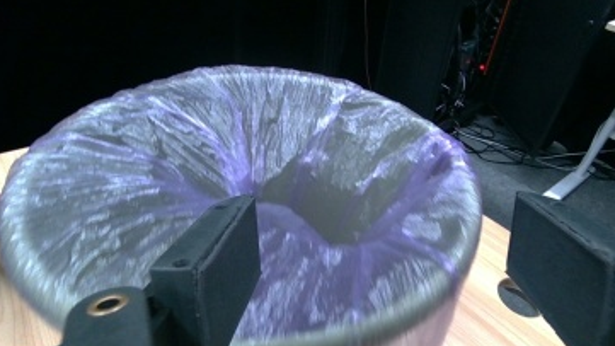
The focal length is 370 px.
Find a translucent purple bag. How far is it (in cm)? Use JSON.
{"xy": [271, 193], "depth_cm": 24.3}
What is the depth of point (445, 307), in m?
0.139
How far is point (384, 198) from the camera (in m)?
0.233
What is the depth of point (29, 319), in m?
0.305
